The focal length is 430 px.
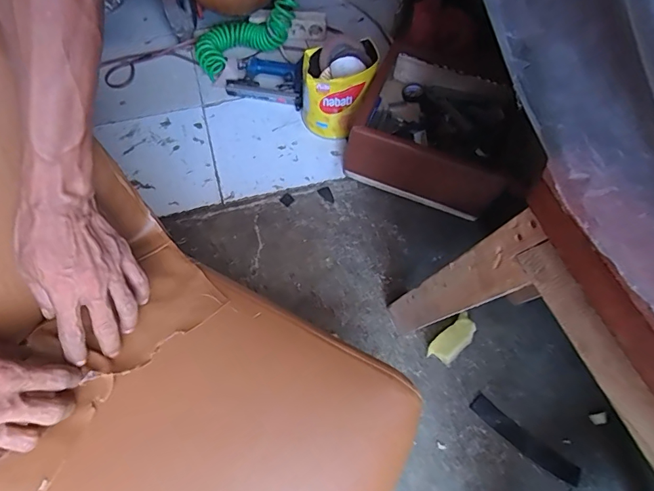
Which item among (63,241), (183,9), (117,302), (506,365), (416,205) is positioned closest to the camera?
(63,241)

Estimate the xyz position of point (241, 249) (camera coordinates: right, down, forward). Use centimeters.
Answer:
(-16.8, 0.8, 82.9)

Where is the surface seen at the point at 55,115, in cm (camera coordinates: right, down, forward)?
(-21.4, -10.2, 32.5)

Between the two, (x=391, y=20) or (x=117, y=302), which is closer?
(x=117, y=302)

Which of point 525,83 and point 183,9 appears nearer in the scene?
point 525,83

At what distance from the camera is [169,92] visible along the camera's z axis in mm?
1030

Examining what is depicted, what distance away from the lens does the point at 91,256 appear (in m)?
0.38

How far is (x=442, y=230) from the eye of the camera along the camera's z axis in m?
0.88

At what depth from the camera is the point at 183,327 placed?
0.45m

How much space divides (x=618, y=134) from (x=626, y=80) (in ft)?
0.11

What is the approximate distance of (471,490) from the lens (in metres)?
0.63

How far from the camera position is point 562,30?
0.33 metres

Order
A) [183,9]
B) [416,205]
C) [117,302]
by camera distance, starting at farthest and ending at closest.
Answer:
[183,9] → [416,205] → [117,302]

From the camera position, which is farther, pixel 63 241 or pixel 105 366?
pixel 105 366

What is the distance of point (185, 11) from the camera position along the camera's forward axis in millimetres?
1035

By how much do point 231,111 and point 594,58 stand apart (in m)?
0.81

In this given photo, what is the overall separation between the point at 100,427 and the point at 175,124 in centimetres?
73.4

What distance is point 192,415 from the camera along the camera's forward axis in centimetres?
40.6

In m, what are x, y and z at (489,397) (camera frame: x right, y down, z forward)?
(0.249, 0.236, 0.697)

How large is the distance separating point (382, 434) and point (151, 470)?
217mm

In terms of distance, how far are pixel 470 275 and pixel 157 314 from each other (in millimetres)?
336

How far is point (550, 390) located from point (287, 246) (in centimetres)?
49.2

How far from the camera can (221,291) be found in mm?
484
